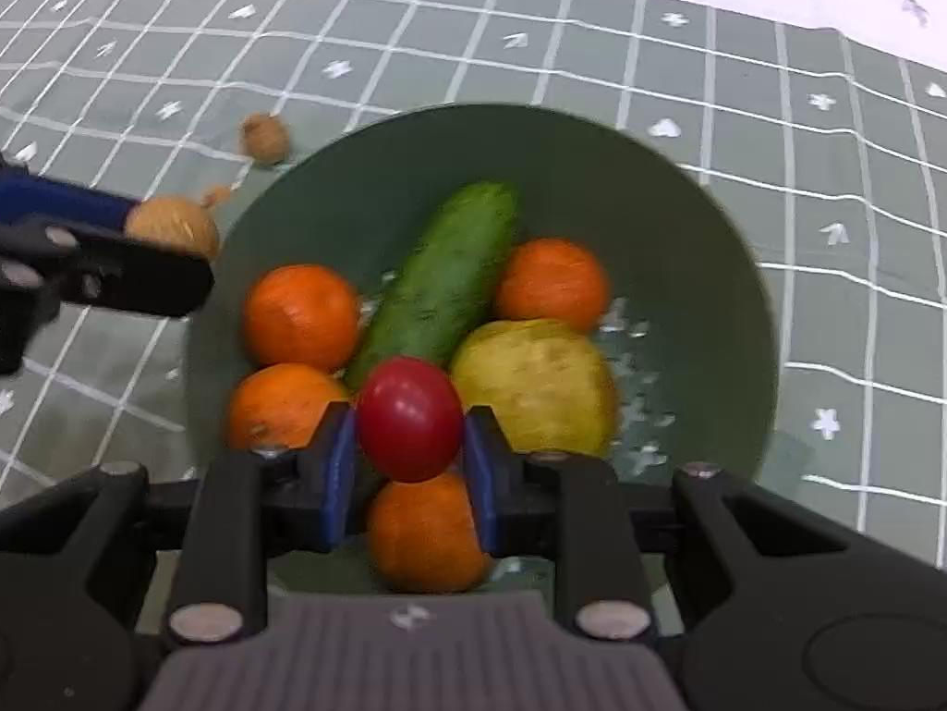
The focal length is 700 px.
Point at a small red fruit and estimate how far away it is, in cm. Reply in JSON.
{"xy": [409, 417], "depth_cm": 14.6}
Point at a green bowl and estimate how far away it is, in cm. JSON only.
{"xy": [608, 163], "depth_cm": 26.0}
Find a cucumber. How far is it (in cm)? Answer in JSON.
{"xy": [446, 274], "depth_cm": 25.8}
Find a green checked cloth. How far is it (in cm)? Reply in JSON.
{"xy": [608, 52], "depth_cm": 38.9}
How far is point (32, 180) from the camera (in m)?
0.161
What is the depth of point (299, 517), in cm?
9.5
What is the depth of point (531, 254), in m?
0.275
